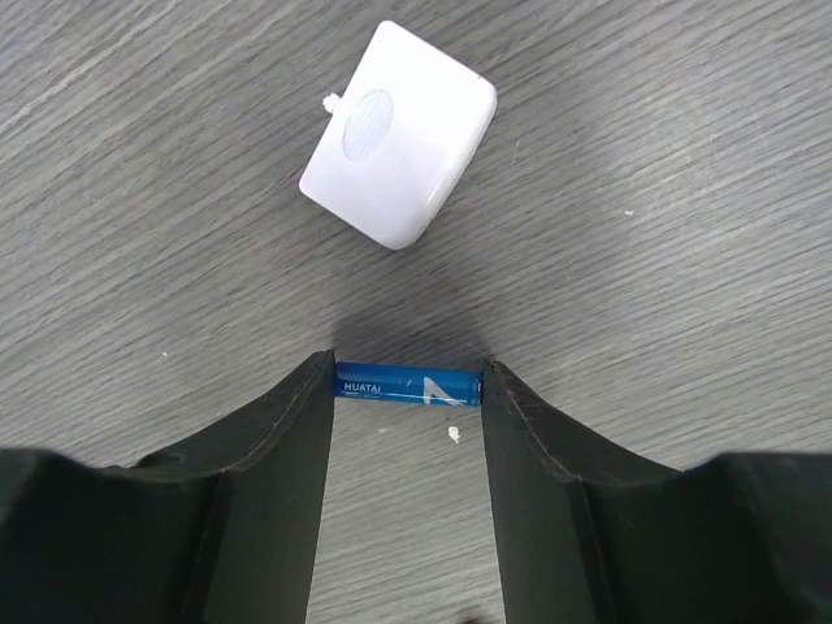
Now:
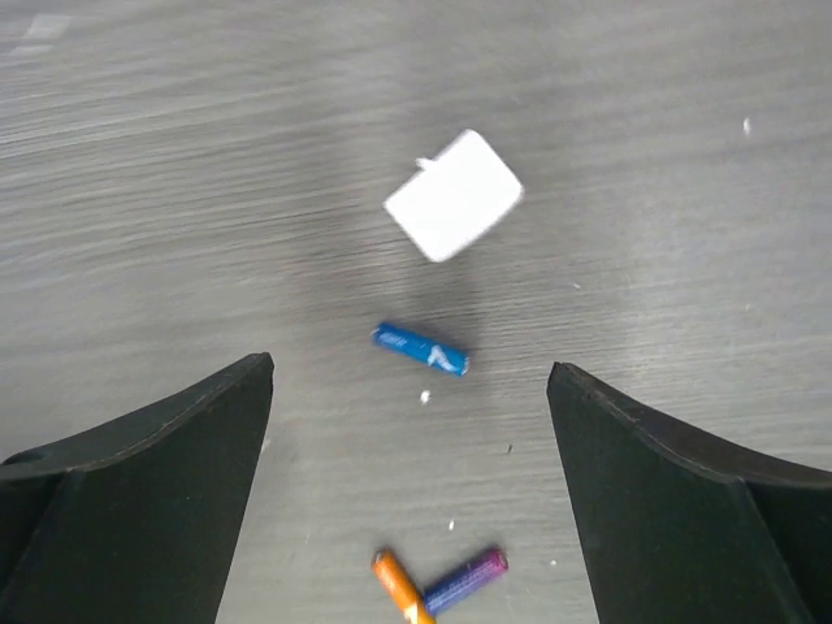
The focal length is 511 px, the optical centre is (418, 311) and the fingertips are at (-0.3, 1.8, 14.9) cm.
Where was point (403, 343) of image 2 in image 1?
[381, 387]
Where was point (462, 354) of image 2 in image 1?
[470, 374]
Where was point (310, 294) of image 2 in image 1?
[248, 348]
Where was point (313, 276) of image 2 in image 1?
[243, 322]
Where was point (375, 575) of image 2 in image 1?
out of view
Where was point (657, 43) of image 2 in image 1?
out of view
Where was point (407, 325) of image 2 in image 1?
[388, 352]
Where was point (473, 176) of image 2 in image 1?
[411, 96]
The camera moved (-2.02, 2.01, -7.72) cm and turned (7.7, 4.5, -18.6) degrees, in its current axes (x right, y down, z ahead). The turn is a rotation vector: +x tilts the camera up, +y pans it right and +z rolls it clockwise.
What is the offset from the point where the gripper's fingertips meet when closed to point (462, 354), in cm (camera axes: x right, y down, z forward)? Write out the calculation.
In image 1: (470, 374)
Lens distortion: small
Corrected for the turn = (470, 374) rotated by (-7.7, -4.5, 18.6) degrees = (397, 451)
Parallax in y = 451 - 354 = 97 px
Pixels from centre = 451 - 311 = 140 px
Depth = (focal length × move down - pixels from centre × move ahead) / parallax = (511 × 2.01 - 140 × (-7.72)) / 97 = (1027.11 - (-1080.8)) / 97 = 2107.91 / 97 = 21.7 cm
Right of the camera = (x - centre x) × depth / focal length = (462 - 418) × 21.7 / 511 = 1.9 cm
Down from the camera = (y - centre y) × depth / focal length = (354 - 311) × 21.7 / 511 = 1.8 cm
Offset = (right, down, depth) - fingertips = (1.9, 1.8, 21.7) - (-0.3, 1.8, 14.9) = (2.2, 0.0, 6.8) cm
Between the fingers? no
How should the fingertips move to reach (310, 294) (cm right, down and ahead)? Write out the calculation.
In image 1: (248, 348)
Lens distortion: small
Corrected for the turn = (248, 348) rotated by (-7.7, -4.5, 18.6) degrees = (186, 353)
Parallax in x = 186 - 310 = -124 px
Pixels from centre = 186 - 418 = -232 px
Depth = (focal length × move right - pixels from centre × move ahead) / parallax = (511 × (-2.02) - (-232) × (-7.72)) / (-124) = (-1032.22 - 1791.04) / (-124) = -2823.26 / (-124) = 22.8 cm
Right of the camera = (x - centre x) × depth / focal length = (310 - 418) × 22.8 / 511 = -4.8 cm
Down from the camera = (y - centre y) × depth / focal length = (294 - 311) × 22.8 / 511 = -0.8 cm
Offset = (right, down, depth) - fingertips = (-4.8, -0.8, 22.8) - (-0.3, 1.8, 14.9) = (-4.5, -2.6, 7.9) cm
Between the fingers? no
